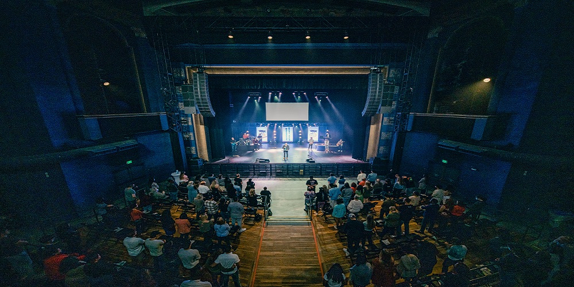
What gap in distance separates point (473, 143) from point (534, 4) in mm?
5745

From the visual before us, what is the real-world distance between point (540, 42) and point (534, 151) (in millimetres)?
4215

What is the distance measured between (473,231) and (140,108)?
56.5 feet

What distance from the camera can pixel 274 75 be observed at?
42.1 feet

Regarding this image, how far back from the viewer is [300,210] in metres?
8.76

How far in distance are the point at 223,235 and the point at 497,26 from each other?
1476 cm

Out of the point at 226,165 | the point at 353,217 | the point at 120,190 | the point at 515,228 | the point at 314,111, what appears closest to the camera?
the point at 353,217

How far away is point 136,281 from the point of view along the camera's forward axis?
4.07m

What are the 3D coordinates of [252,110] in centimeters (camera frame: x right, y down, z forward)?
(-359, -347, 1855)

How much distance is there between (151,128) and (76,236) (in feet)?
23.3

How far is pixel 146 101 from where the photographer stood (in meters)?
11.1

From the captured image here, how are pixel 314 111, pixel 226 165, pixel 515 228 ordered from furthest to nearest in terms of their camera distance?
pixel 314 111
pixel 226 165
pixel 515 228

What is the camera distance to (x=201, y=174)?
13367 millimetres

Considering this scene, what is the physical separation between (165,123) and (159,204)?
5685 millimetres

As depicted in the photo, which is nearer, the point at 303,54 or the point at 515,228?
the point at 515,228

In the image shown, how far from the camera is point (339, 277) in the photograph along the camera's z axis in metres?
3.96

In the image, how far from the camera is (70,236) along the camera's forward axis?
5219 mm

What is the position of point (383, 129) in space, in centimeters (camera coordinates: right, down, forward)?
(705, -102, 1285)

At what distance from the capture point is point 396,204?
26.6 ft

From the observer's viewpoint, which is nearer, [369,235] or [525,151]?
[369,235]

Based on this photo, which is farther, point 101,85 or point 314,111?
point 314,111

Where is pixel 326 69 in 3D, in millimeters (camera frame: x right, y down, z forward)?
(2790, -5233, 12516)

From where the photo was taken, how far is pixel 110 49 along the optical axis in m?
9.86
